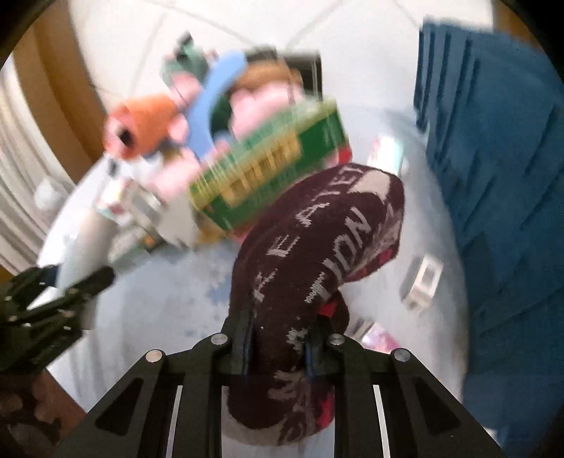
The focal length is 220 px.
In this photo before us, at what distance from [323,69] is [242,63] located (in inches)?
15.57

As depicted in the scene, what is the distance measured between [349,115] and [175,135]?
1.397ft

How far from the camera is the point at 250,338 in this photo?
78 millimetres

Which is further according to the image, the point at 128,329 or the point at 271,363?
the point at 128,329

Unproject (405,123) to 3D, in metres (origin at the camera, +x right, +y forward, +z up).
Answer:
(0.340, 0.447, 0.312)

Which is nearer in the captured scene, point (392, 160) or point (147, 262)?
point (392, 160)

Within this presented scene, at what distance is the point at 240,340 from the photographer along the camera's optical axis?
2.96 inches

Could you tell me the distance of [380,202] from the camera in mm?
95

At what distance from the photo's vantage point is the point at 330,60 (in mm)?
457

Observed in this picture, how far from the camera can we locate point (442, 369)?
172 mm

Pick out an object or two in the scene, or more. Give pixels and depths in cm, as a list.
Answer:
- maroon knit hat (317, 254): 8.4 cm

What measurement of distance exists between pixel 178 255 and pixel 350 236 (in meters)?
0.295

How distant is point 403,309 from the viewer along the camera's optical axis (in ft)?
0.743

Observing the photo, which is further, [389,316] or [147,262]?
[147,262]

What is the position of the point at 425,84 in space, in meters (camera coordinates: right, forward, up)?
(0.258, 0.240, 0.273)

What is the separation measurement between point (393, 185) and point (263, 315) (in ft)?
0.303

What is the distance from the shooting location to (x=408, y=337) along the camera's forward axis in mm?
206

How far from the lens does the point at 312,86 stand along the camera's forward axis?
0.358m
